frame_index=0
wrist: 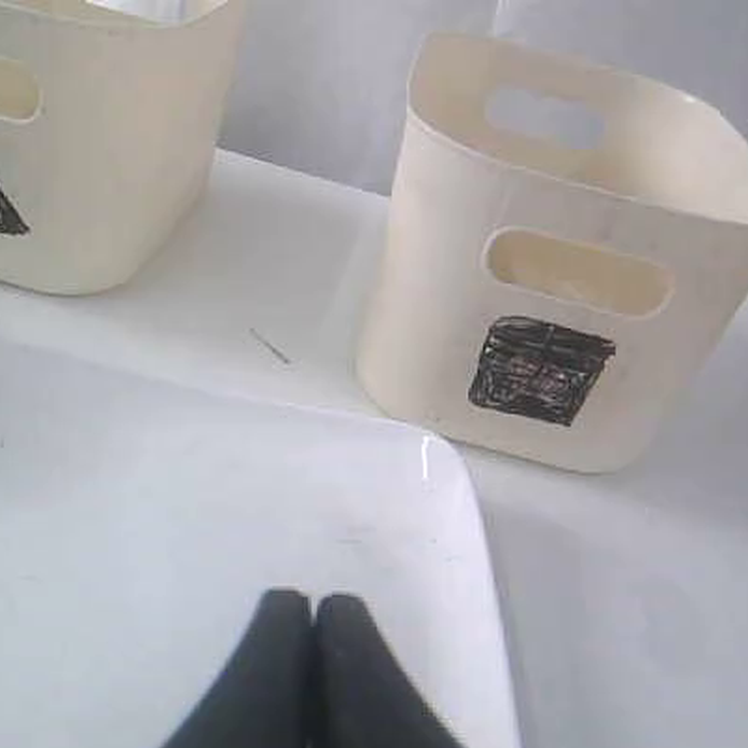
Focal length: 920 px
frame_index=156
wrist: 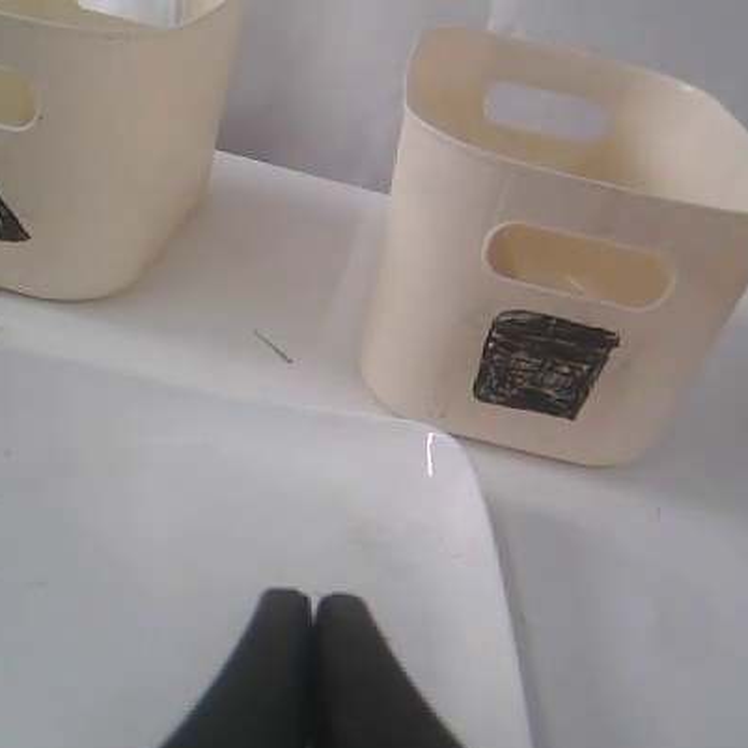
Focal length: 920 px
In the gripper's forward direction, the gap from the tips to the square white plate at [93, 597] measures 0.14m.
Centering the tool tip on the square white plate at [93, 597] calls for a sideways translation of 0.06m to the left.
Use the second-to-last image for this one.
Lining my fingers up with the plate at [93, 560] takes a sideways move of 0.07m to the left.
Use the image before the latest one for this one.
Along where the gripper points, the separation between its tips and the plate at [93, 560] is 0.15m.
